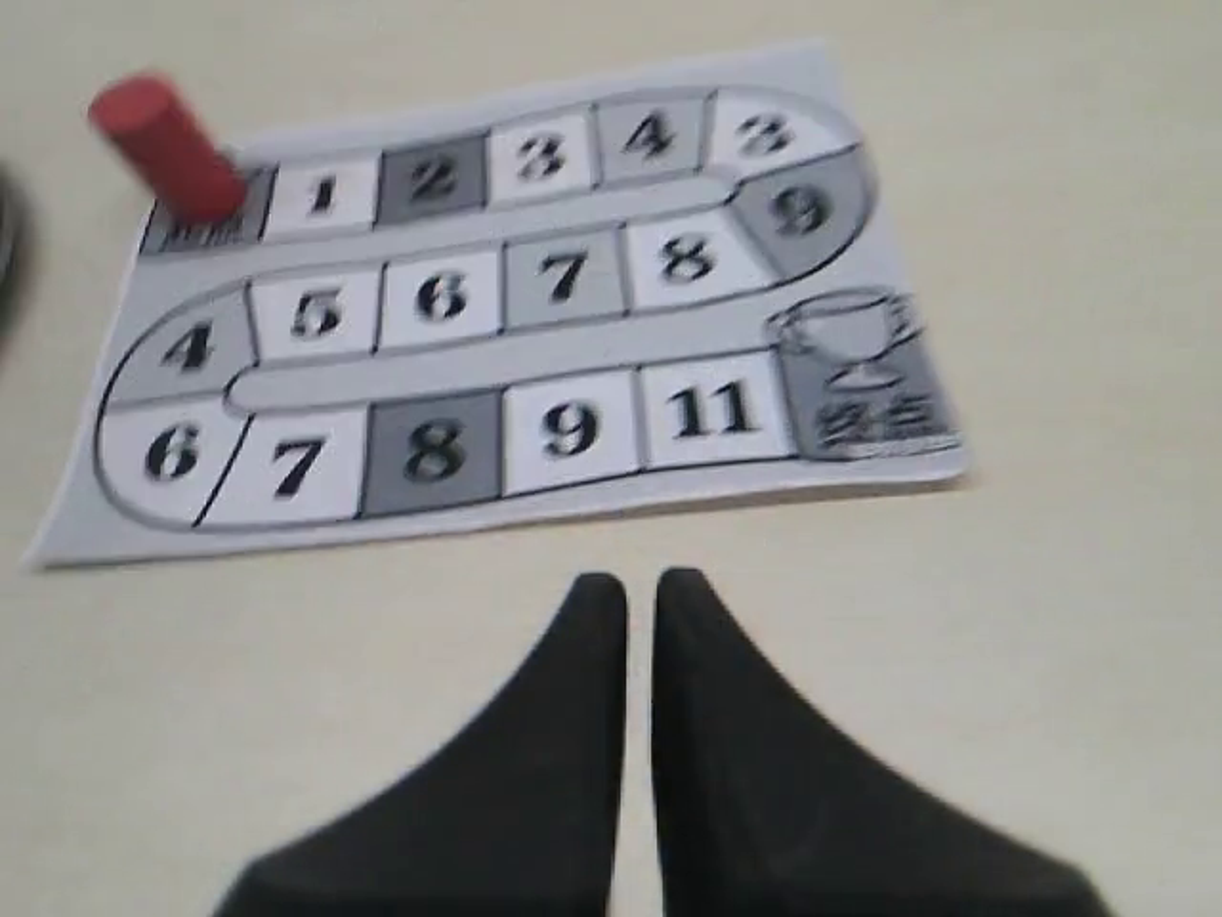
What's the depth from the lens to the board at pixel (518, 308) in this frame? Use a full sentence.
The board at pixel (518, 308) lies at roughly 34.1cm from the camera.

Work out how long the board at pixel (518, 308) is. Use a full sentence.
The longest side of the board at pixel (518, 308) is approximately 29.5cm.

